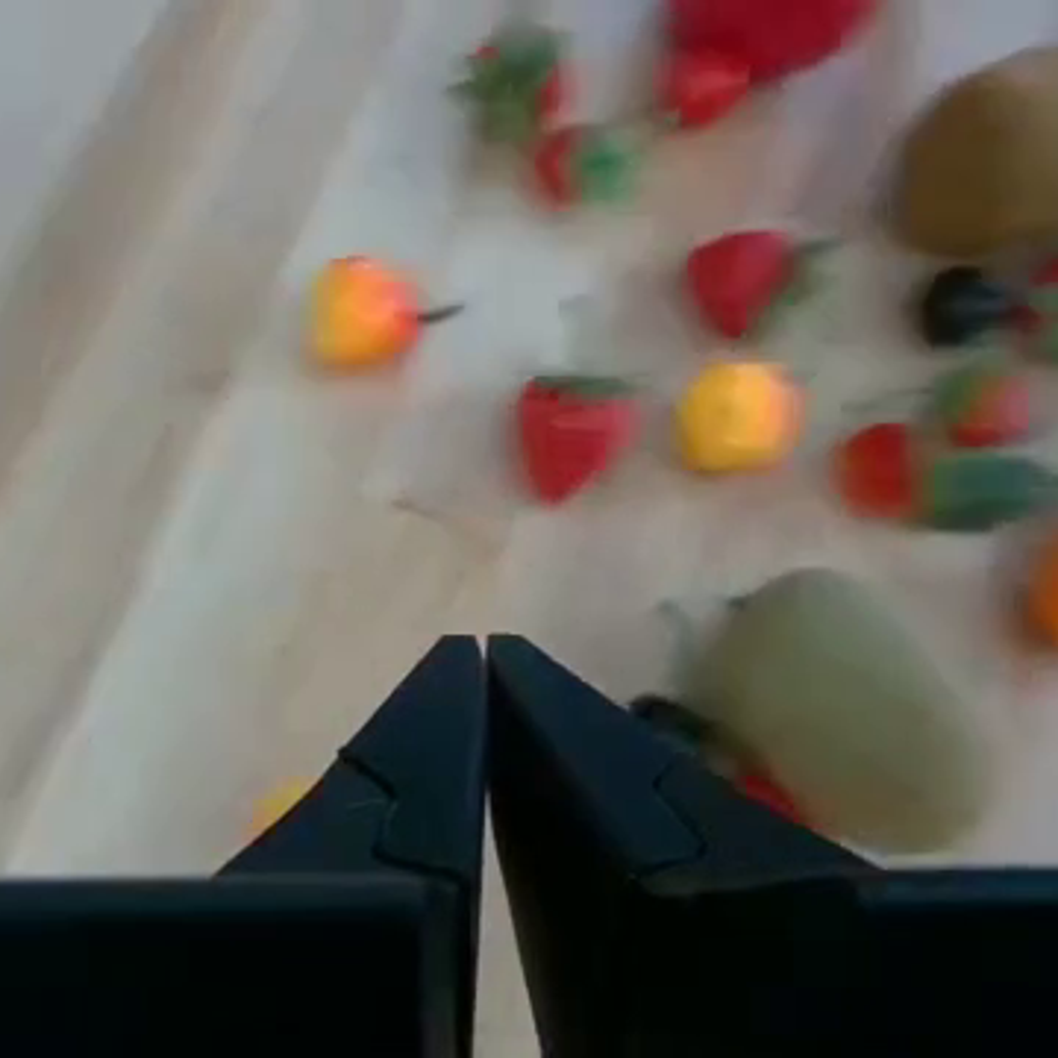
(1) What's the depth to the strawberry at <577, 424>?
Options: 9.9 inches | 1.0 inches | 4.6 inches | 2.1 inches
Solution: 9.9 inches
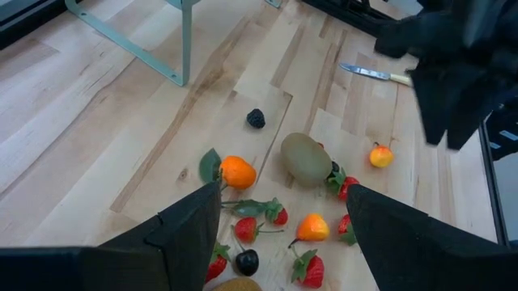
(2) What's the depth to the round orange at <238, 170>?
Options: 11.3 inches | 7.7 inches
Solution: 11.3 inches
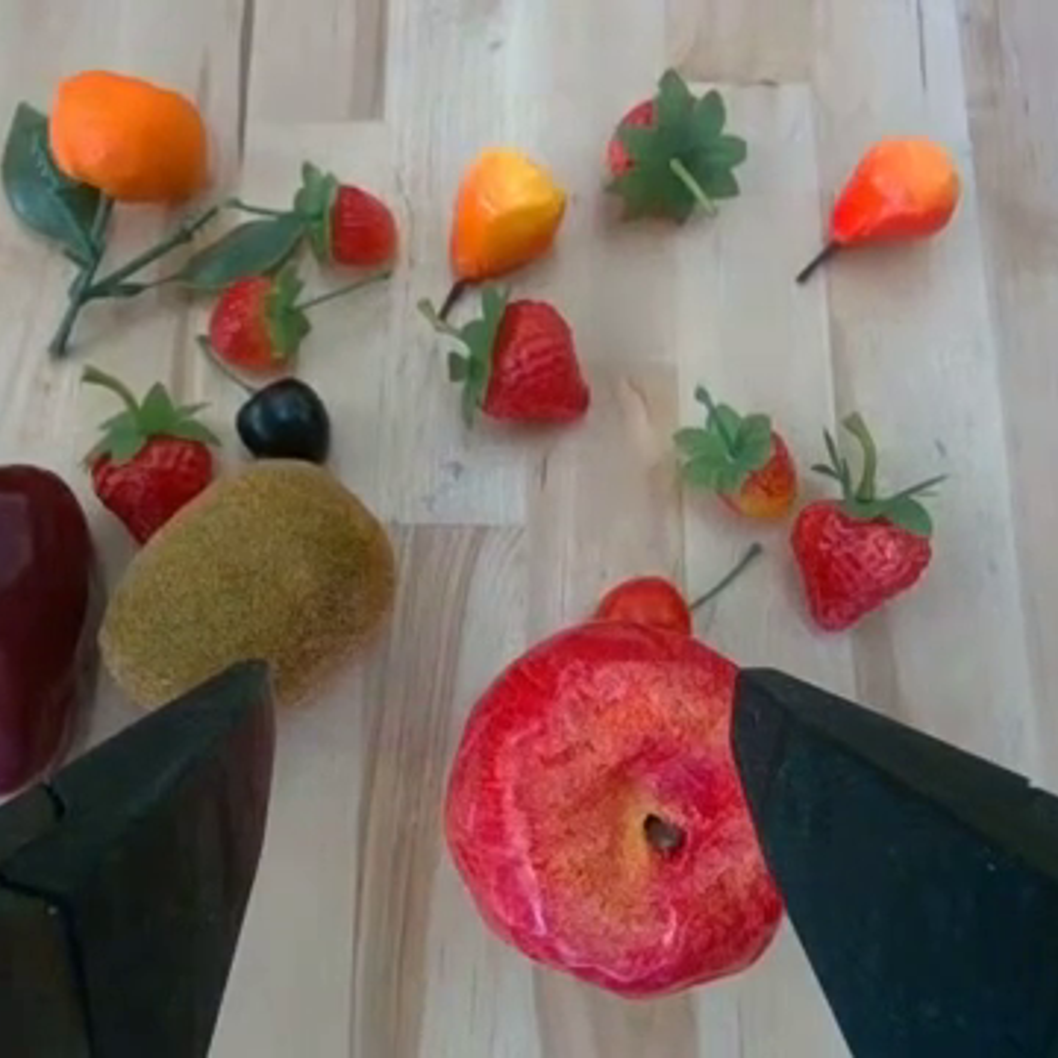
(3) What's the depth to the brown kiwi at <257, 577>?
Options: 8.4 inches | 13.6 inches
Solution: 8.4 inches
